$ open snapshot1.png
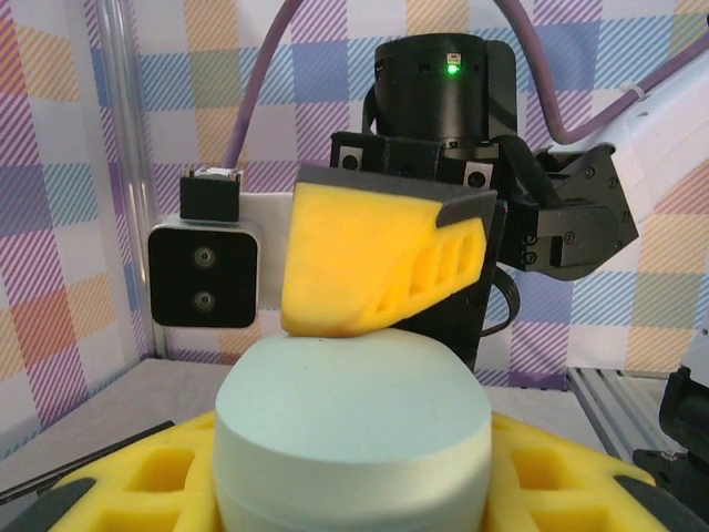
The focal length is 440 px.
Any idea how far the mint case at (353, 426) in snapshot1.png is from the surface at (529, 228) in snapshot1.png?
~190 millimetres
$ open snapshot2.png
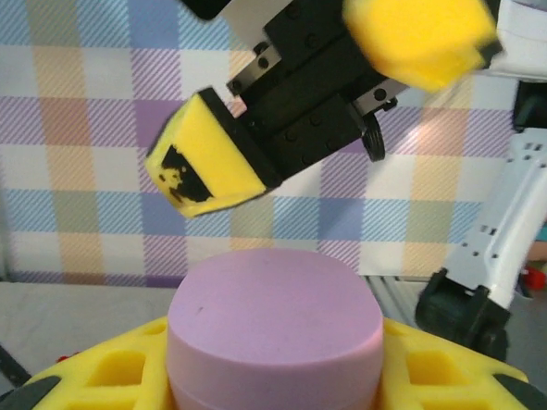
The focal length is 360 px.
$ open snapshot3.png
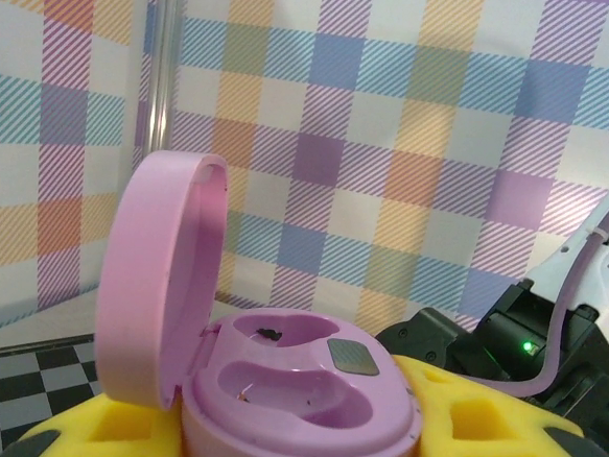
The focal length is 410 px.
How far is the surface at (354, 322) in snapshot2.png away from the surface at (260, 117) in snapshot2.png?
~146 millimetres
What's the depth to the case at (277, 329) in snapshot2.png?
~59 millimetres
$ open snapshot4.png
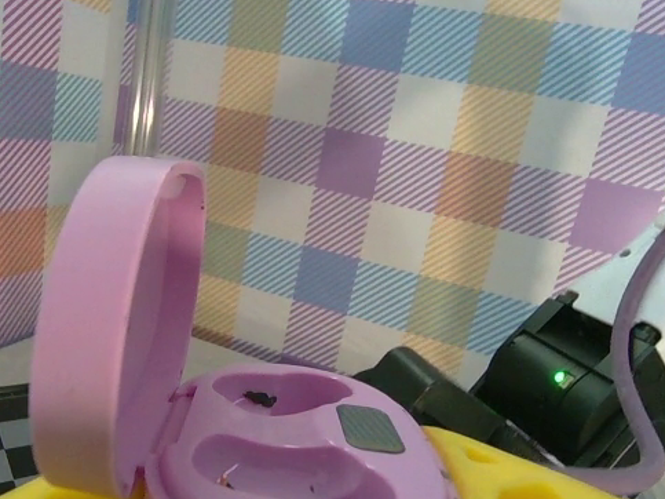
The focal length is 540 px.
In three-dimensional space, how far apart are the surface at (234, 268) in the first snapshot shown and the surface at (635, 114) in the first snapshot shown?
~247 millimetres
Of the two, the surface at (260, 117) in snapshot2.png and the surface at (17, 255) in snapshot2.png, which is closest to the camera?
the surface at (260, 117) in snapshot2.png
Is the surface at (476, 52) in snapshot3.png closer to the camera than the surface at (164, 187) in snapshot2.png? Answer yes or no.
no
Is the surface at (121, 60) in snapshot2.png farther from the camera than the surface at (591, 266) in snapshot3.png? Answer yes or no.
yes
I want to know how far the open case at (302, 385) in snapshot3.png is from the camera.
~71 millimetres
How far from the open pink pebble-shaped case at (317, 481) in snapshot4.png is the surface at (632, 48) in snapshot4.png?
~753 millimetres
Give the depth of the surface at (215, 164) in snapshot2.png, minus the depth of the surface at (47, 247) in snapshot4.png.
-566 millimetres
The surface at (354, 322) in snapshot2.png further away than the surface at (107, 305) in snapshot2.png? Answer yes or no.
no
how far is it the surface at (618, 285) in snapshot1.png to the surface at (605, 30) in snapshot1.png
~365 millimetres
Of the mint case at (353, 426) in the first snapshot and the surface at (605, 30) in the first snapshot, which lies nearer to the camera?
the mint case at (353, 426) in the first snapshot
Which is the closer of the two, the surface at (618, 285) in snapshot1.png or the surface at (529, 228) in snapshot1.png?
the surface at (529, 228) in snapshot1.png
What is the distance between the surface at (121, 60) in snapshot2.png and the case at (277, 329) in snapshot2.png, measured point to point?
~701 millimetres
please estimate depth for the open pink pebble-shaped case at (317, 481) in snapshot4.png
~74 millimetres
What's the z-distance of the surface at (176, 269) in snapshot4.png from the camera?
~92 millimetres
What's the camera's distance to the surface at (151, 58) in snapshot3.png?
~782 millimetres
